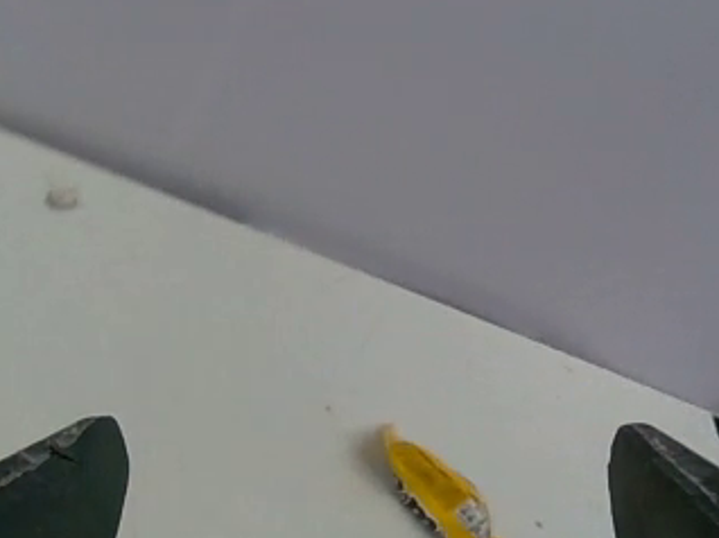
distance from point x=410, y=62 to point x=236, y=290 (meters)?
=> 0.228 m
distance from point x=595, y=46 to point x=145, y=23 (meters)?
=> 0.333 m
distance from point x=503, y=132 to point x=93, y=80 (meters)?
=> 0.324 m
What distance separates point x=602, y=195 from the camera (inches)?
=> 30.3 in
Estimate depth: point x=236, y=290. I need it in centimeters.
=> 73.5 cm
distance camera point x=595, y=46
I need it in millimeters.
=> 670 mm
